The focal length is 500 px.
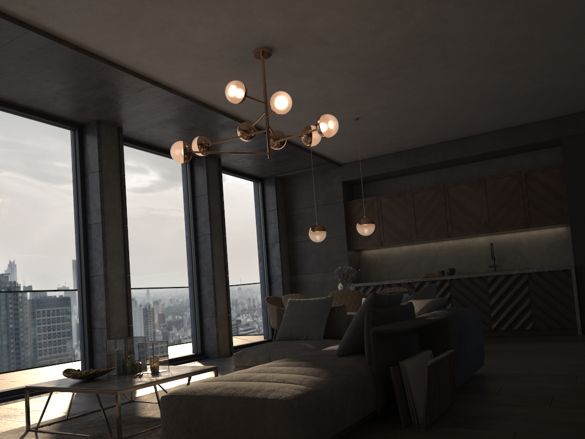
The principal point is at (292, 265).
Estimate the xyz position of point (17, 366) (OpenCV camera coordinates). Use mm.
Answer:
(-2762, 1009, 5077)

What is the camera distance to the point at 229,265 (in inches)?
324

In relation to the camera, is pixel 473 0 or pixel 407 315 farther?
pixel 473 0

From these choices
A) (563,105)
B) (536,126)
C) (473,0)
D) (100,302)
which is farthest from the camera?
(536,126)

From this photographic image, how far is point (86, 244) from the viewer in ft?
19.2

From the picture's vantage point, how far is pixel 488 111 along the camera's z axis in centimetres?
669

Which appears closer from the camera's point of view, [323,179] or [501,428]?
[501,428]

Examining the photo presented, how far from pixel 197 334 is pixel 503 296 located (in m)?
4.51

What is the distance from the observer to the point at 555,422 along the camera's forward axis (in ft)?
9.07

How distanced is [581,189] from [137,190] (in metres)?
6.03

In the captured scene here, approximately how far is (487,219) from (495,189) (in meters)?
0.47

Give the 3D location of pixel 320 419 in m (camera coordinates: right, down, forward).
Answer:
(0.13, 0.71, 2.35)

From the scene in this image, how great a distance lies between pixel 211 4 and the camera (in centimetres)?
385

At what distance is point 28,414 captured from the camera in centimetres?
343

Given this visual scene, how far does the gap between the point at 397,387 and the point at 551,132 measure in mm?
5880

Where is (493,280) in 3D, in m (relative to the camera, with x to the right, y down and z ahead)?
(2.96, 0.21, 7.43)

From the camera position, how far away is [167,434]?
2.59 metres

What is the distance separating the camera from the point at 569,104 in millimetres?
6631

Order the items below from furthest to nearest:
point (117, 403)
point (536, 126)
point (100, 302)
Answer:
point (536, 126) > point (100, 302) > point (117, 403)

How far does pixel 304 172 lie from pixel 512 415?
668 cm

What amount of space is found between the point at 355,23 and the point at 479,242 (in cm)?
484

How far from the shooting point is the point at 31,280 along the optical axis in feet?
17.3

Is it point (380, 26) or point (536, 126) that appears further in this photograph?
point (536, 126)
